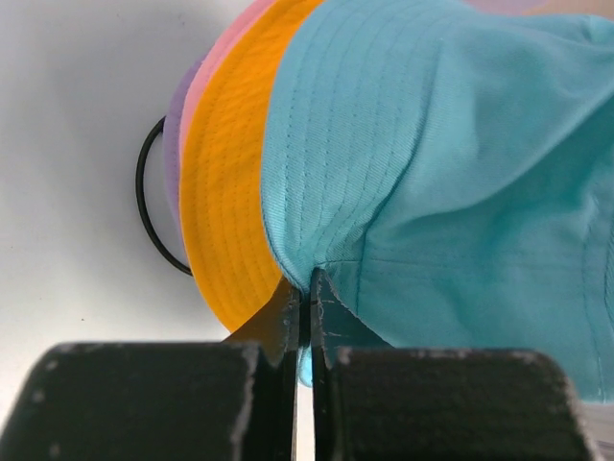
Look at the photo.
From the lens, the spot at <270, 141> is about 4.8 inches away.
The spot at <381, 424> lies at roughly 1.2 inches from the camera.
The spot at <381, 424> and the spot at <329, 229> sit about 4.5 inches from each other.
